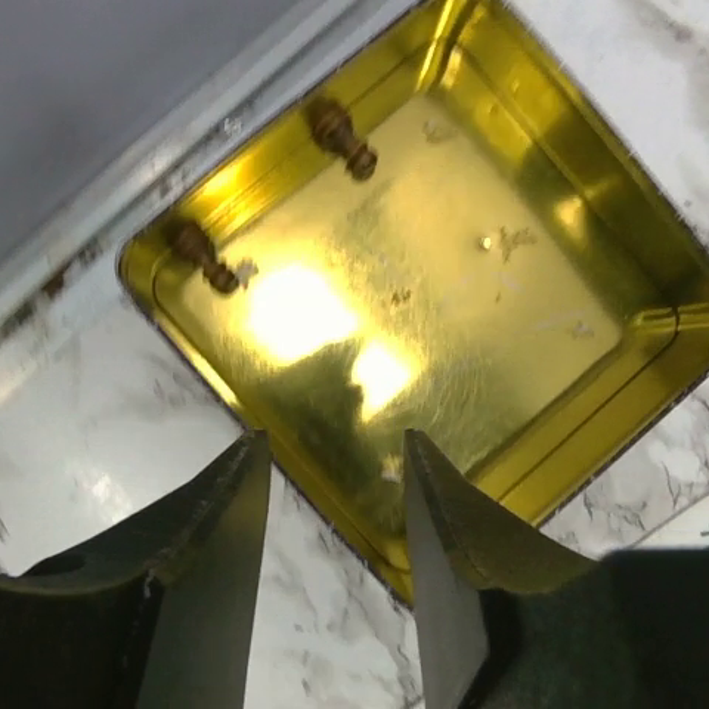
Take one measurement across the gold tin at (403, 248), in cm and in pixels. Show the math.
True span ≈ 18.1 cm
Edge pixels: (285, 109), (594, 473)
Span in the image = √((594 - 285)² + (473 - 109)²) = 477 px
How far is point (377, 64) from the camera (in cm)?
25.4
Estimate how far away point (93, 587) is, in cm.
5.8
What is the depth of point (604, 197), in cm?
26.6
